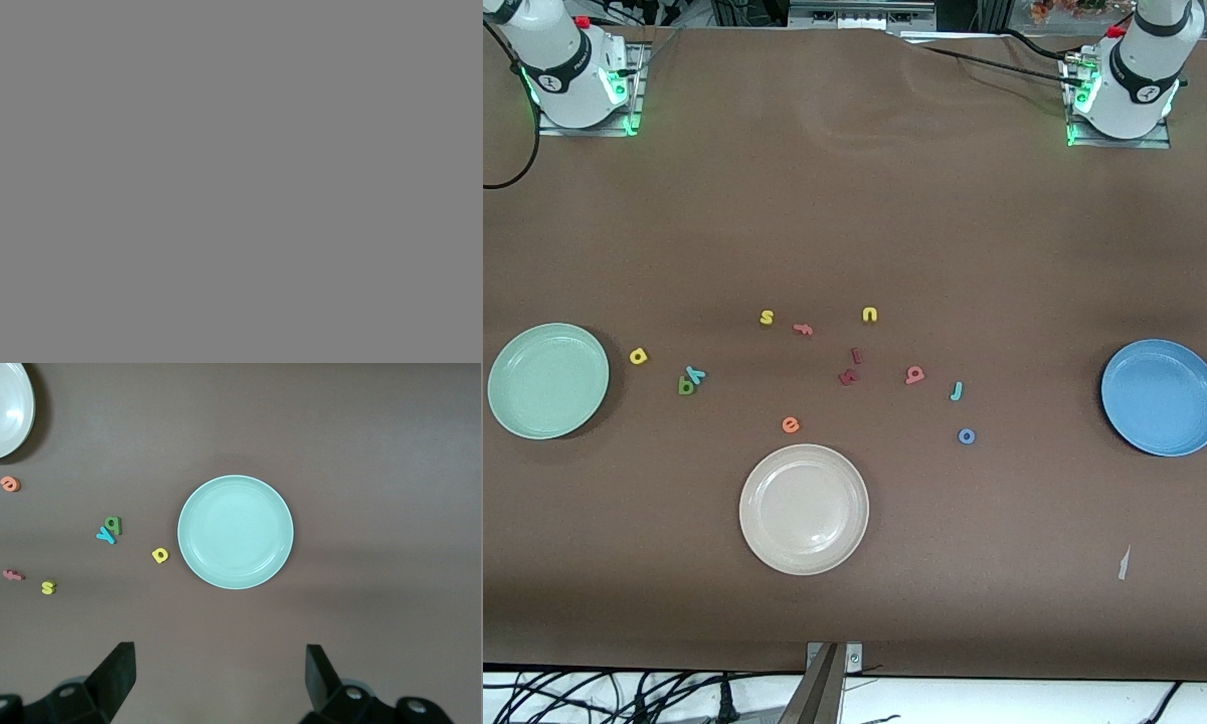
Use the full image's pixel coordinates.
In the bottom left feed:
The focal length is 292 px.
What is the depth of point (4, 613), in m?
0.56
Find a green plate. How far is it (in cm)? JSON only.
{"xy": [236, 531], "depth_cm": 51.9}
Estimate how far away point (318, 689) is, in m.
0.12
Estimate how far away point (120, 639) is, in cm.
57.0
